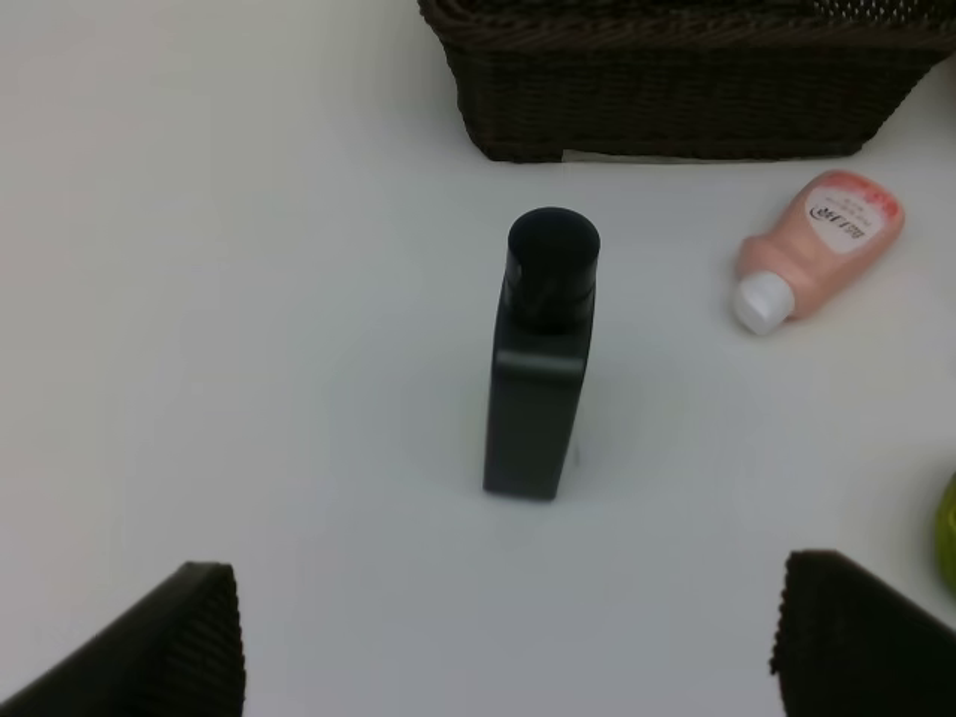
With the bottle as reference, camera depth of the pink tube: farther.
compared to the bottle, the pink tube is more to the right in this shot.
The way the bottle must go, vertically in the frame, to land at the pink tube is up.
